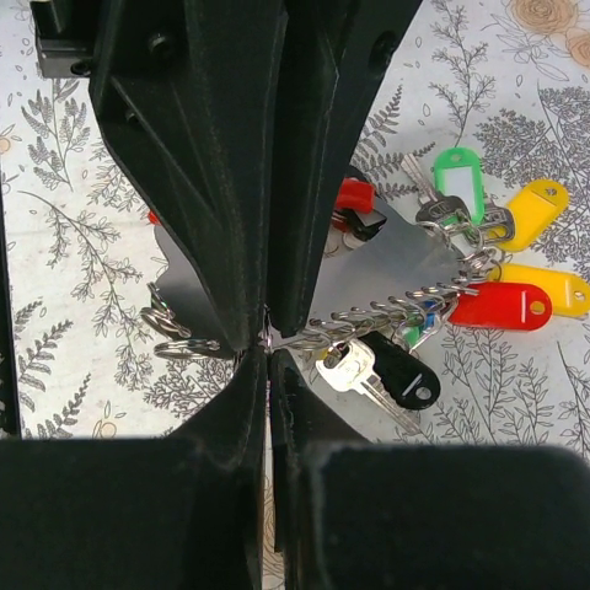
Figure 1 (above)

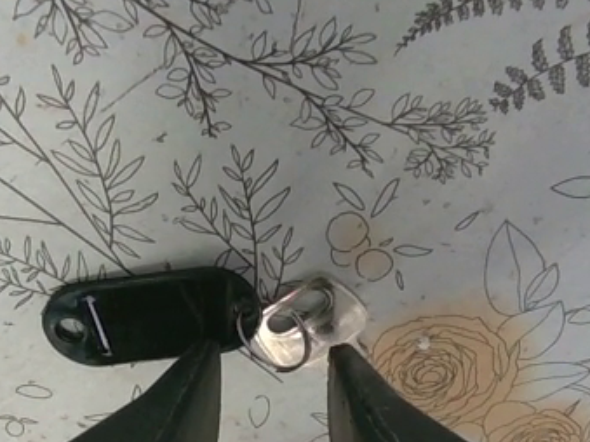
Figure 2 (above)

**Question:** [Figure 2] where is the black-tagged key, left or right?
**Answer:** left

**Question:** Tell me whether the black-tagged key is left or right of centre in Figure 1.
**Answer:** right

